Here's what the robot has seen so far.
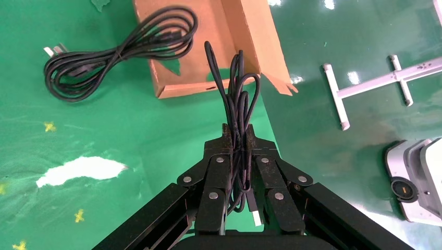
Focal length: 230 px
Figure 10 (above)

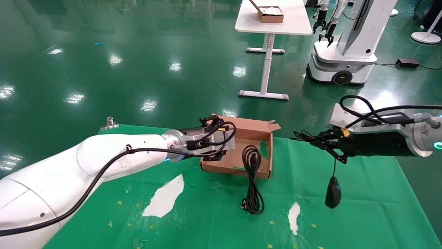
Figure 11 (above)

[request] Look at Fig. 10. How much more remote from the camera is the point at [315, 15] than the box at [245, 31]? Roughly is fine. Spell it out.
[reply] One hundred eighteen centimetres
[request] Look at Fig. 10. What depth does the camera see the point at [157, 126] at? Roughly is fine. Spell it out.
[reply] Thirty-six centimetres
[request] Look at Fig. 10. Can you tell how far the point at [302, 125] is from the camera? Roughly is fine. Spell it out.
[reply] One hundred thirty-nine centimetres
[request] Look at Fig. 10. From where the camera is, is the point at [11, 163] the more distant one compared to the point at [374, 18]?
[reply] No
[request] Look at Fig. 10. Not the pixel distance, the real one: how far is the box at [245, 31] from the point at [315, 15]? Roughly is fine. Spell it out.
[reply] One hundred forty-seven centimetres
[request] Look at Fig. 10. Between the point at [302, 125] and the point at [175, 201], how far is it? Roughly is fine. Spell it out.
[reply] One hundred thirty-nine centimetres
